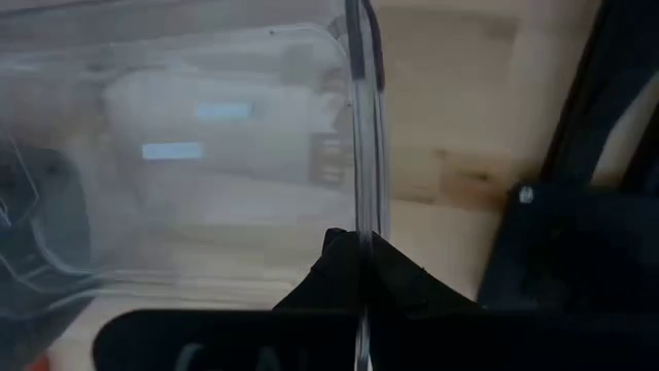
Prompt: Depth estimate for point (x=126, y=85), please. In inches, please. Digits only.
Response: 11.2

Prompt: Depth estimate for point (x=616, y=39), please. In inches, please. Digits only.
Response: 8.4

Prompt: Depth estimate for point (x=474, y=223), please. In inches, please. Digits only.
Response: 11.5

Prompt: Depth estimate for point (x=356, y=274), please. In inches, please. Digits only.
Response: 2.9

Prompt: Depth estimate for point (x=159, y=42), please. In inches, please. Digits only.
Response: 10.6

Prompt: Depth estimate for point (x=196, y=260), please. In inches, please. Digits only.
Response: 13.3

